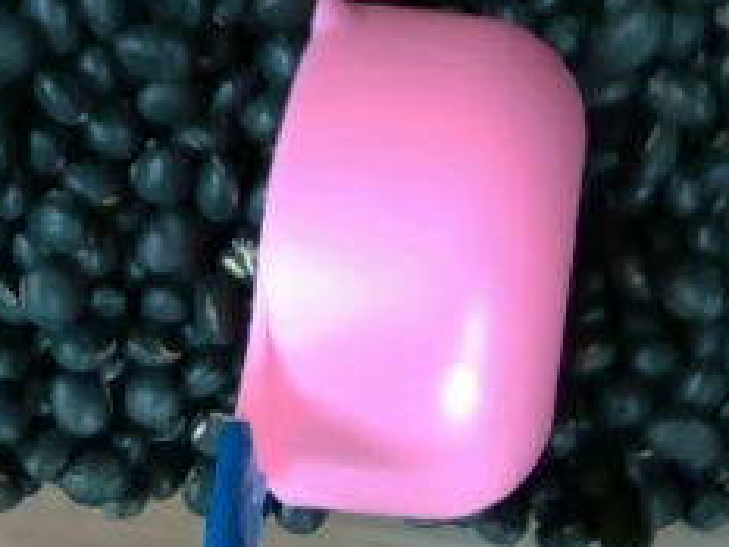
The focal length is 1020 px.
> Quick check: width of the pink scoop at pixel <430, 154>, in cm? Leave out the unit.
4.1
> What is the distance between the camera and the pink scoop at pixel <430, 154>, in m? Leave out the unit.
0.127
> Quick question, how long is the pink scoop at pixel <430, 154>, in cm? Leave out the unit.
6.7
